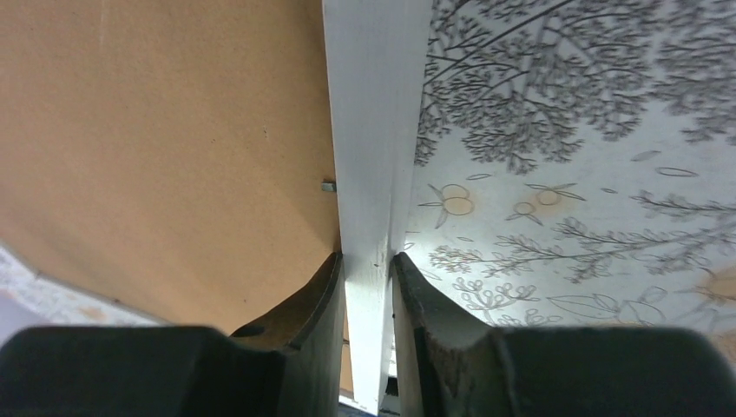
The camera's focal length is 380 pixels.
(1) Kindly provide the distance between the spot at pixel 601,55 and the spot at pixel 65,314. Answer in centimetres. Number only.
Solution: 74.0
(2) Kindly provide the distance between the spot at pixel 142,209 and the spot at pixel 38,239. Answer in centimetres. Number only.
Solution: 15.8
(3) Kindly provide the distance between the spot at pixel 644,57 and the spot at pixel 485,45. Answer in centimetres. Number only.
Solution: 3.6
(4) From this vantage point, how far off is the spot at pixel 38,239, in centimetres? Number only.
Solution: 28.7
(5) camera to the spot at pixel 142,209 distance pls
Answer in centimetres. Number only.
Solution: 20.3
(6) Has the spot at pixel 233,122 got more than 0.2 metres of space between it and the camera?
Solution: No
